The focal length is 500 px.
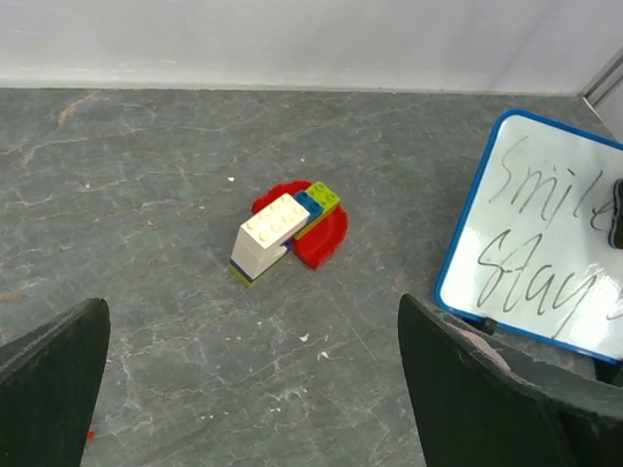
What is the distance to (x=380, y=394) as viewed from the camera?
1.573 ft

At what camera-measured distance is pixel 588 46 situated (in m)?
0.823

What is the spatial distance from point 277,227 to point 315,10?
1.062 ft

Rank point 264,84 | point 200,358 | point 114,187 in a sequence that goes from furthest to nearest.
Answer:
point 264,84 → point 114,187 → point 200,358

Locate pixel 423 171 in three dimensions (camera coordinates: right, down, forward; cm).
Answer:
(14.4, -8.1, 67.1)

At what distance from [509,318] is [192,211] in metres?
0.352

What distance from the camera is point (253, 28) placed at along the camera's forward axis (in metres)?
0.621

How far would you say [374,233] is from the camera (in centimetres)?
58.8

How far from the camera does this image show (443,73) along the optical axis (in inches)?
30.69

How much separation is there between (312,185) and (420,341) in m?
0.440

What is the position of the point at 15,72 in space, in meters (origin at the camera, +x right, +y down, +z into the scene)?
(-0.353, -0.193, 0.563)

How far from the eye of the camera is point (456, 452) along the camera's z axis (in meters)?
0.108

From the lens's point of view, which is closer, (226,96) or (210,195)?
(210,195)

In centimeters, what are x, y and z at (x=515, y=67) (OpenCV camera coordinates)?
(31.2, -25.7, 81.4)

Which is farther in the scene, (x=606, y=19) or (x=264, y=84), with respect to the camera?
(x=606, y=19)

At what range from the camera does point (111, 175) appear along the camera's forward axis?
526 millimetres

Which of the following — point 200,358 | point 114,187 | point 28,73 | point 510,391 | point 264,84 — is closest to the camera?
point 510,391

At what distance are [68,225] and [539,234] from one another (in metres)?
0.475

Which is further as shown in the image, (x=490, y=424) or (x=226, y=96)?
(x=226, y=96)

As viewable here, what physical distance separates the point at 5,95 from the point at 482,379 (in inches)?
24.49

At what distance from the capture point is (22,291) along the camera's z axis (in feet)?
1.408

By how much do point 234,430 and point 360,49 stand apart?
20.47 inches

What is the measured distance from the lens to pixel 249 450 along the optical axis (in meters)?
0.415
